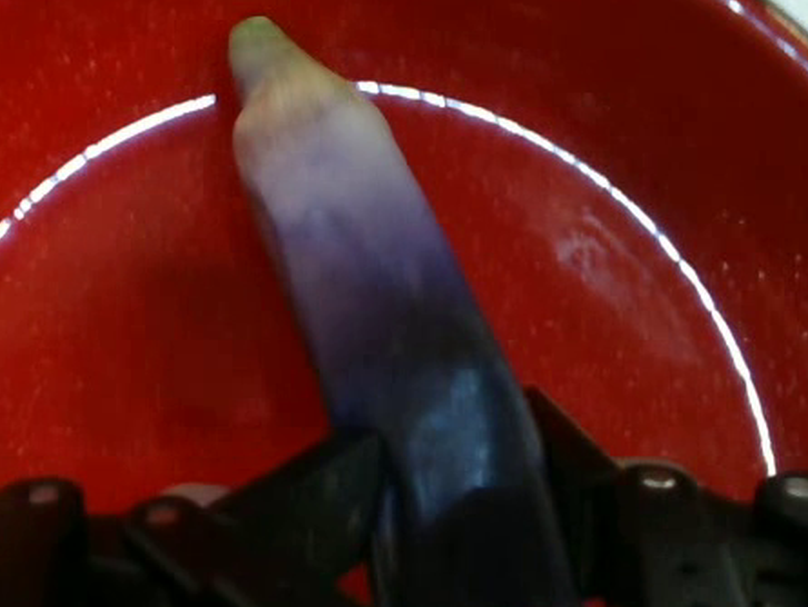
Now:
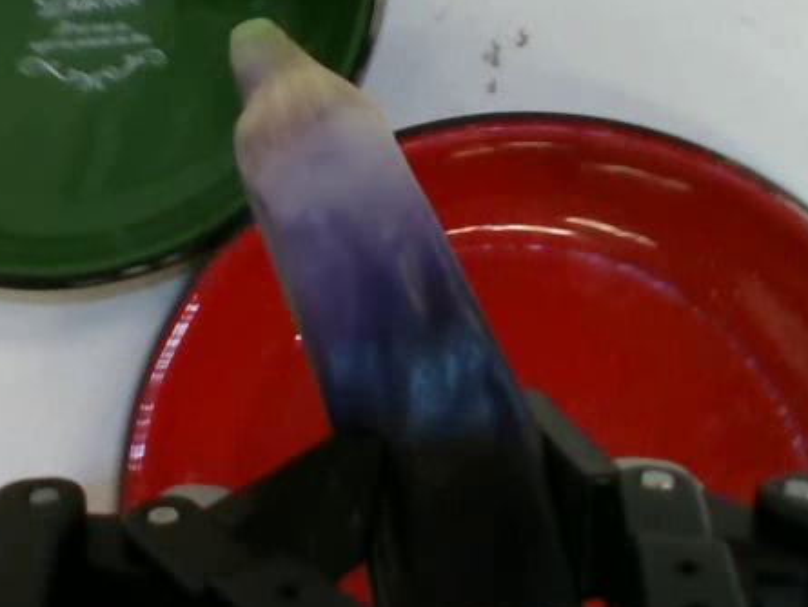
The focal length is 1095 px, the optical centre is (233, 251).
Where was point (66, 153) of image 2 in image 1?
out of view
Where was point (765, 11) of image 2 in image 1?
out of view
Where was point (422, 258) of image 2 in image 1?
moved
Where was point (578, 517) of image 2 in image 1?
on the gripper
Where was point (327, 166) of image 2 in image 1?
moved
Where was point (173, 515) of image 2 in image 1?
on the gripper
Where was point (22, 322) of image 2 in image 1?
out of view
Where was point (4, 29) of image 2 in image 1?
out of view
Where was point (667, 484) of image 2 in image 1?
on the gripper
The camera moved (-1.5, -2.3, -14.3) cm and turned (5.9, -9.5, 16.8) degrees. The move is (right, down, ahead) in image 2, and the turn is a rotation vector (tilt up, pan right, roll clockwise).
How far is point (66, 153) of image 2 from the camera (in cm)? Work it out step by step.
Same point in image 1: out of view, so can't triangulate
Depth by eye ≈ 39.4 cm
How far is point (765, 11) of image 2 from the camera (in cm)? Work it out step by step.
Same point in image 1: out of view, so can't triangulate
Depth by eye ≈ 37.9 cm
